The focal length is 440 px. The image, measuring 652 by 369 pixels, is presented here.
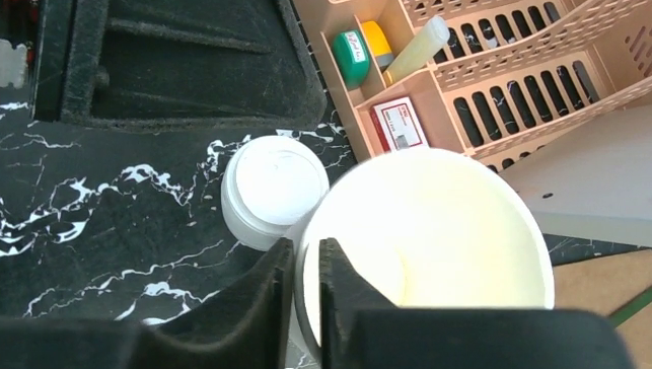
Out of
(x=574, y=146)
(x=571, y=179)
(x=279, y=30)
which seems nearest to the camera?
(x=279, y=30)

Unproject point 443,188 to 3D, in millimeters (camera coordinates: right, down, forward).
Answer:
(44, 1, 166)

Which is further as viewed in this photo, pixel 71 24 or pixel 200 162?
pixel 200 162

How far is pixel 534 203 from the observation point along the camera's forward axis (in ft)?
1.118

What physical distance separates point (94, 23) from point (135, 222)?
1.110 ft

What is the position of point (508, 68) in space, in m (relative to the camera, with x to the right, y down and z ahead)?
(0.199, -0.126, 0.479)

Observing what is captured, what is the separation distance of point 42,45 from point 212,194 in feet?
1.094

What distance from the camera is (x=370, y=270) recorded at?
18.8cm

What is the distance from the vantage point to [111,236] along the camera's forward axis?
15.17 inches

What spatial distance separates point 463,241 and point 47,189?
368mm

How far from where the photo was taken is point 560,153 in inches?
16.87

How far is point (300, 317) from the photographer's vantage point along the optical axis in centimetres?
13.6

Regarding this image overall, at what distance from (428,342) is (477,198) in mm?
138

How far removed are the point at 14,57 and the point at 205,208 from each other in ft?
1.084

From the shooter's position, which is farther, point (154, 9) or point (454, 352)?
point (154, 9)

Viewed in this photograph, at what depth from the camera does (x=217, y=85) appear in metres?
0.122

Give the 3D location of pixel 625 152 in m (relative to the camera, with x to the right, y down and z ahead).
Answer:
(0.239, -0.025, 0.349)

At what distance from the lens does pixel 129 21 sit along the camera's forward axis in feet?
0.316

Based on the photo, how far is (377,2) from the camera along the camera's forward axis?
40.1cm

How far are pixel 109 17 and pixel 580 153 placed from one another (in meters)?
0.416

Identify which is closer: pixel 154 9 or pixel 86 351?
pixel 86 351

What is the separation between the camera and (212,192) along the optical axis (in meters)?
0.410

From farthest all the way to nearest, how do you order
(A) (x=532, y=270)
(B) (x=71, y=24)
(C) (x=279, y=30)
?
(A) (x=532, y=270), (C) (x=279, y=30), (B) (x=71, y=24)
